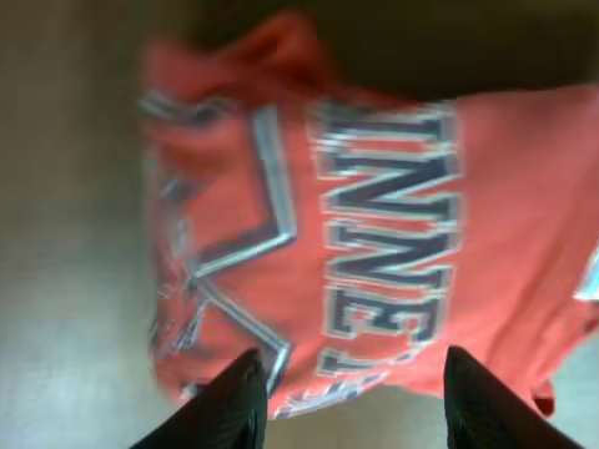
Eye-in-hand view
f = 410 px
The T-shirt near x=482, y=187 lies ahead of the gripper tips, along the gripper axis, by 5.7 centimeters.
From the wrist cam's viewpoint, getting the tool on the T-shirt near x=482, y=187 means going up.
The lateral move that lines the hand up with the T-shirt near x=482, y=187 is 4.3 centimeters to the right.
